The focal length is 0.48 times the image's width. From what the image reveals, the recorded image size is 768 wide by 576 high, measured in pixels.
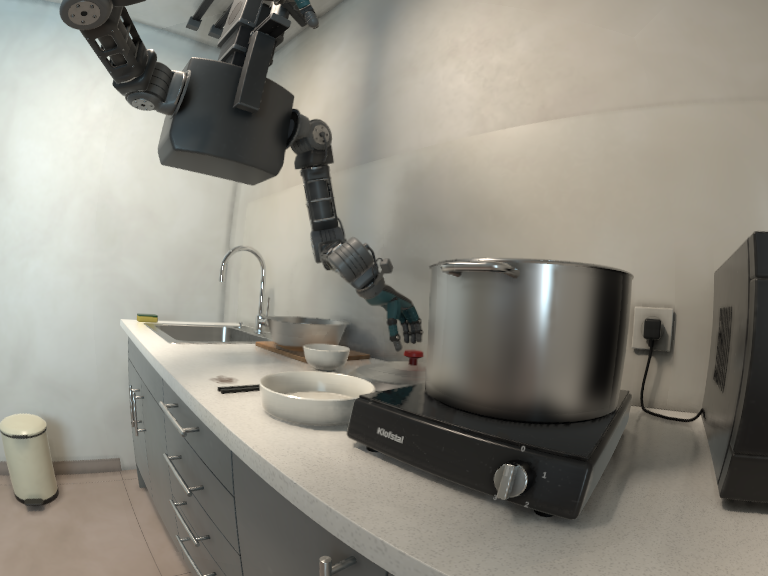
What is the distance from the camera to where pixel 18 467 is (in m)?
0.889

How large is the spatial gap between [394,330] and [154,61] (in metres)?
0.808

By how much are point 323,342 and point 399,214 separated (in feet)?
1.436

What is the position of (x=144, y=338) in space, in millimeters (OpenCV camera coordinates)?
(-766, 162, 1008)

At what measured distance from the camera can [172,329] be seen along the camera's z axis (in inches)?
56.09

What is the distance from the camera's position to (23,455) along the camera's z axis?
91.5 centimetres

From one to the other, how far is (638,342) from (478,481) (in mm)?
520

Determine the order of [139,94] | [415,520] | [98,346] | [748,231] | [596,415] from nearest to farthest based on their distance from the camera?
[415,520], [596,415], [748,231], [139,94], [98,346]

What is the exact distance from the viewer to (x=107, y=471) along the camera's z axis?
55.95 inches

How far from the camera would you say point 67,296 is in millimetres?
1335

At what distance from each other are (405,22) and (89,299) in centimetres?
187.7

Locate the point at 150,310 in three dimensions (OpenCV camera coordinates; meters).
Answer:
(-1.217, 0.117, 1.667)

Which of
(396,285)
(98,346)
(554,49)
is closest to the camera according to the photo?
(554,49)

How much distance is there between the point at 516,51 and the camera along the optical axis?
0.835 m

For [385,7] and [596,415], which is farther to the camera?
[385,7]

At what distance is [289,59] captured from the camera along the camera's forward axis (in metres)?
1.747

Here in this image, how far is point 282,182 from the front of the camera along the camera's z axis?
1615 mm

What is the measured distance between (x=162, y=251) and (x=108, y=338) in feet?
1.773

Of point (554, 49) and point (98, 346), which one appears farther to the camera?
point (98, 346)

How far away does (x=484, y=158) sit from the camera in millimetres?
899

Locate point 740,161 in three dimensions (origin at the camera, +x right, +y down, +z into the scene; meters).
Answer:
(0.710, -0.252, 0.462)

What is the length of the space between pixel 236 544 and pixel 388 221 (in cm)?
94.1

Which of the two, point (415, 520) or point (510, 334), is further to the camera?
point (510, 334)
